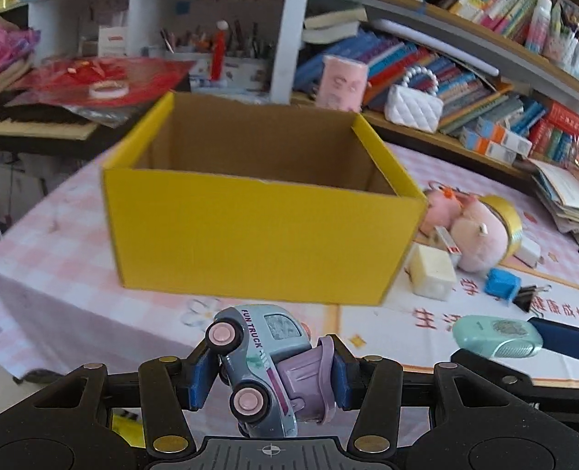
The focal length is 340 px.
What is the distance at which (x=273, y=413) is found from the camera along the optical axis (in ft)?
0.352

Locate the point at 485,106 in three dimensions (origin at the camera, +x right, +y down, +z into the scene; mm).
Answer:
(476, -318, 696)

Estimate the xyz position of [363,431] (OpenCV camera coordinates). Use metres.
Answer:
(0.016, 0.041, 0.062)

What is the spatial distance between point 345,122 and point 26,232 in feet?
1.347

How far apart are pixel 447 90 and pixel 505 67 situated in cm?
23.0

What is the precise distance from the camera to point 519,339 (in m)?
0.167

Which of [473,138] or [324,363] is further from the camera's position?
[473,138]

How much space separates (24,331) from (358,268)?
1.267ft

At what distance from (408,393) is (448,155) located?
29.78 inches

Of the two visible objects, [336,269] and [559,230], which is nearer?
[336,269]

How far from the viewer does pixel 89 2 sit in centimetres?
82.5

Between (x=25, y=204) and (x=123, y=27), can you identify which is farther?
(x=25, y=204)

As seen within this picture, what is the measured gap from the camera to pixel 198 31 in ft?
2.871

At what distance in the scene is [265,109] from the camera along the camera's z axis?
1.358 feet

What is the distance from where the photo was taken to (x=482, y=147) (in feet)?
2.317

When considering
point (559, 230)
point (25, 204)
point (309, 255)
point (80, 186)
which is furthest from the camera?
point (25, 204)

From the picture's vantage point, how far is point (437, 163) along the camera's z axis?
683 millimetres

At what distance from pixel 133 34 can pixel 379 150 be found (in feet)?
2.475

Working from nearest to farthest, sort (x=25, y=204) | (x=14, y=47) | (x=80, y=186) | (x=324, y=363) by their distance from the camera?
1. (x=324, y=363)
2. (x=80, y=186)
3. (x=14, y=47)
4. (x=25, y=204)

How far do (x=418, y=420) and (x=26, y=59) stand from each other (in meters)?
1.195

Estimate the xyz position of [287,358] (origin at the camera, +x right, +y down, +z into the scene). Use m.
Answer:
(0.000, 0.046, 0.123)

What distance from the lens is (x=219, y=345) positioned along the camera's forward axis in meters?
0.119

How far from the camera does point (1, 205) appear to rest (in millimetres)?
1050
